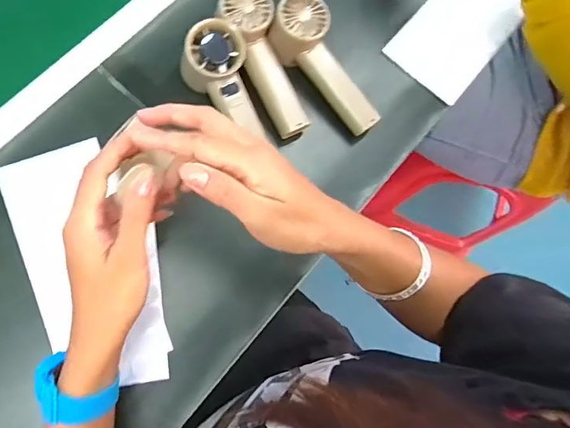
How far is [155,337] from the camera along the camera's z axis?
398 mm

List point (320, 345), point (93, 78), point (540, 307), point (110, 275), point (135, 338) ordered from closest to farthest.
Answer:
point (110, 275) → point (540, 307) → point (135, 338) → point (93, 78) → point (320, 345)

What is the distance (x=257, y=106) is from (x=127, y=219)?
22.9cm

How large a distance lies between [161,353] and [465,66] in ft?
1.547

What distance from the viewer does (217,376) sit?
0.410 meters

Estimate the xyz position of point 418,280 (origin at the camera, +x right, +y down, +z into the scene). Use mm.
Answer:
(102, 53, 375)

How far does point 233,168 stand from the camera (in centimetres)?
27.9

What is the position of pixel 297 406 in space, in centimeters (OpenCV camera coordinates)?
(0.6, 13.0, 30.8)

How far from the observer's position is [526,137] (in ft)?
2.341

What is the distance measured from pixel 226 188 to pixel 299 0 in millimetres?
277

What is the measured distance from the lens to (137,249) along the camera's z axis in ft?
0.907

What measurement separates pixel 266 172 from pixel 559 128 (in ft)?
1.901

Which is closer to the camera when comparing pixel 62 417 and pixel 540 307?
pixel 62 417

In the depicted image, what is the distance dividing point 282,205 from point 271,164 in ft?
0.089

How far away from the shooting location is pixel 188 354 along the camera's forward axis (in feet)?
1.326

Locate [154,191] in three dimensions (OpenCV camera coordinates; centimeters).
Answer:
(-8.7, -1.5, 28.2)

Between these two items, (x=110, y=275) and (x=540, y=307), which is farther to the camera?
(x=540, y=307)

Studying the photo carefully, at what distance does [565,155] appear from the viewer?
720mm

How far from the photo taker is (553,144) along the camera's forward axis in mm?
714

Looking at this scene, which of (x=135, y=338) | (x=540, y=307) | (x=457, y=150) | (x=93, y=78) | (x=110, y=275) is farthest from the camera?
(x=457, y=150)

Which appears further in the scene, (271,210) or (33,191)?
(33,191)

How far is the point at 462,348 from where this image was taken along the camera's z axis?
33.6 cm

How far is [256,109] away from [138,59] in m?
0.140
